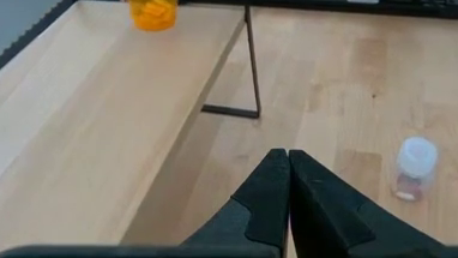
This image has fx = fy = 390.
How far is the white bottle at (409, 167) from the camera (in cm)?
33.7
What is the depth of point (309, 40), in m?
0.580
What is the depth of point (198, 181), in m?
0.416
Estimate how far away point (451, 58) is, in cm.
52.0
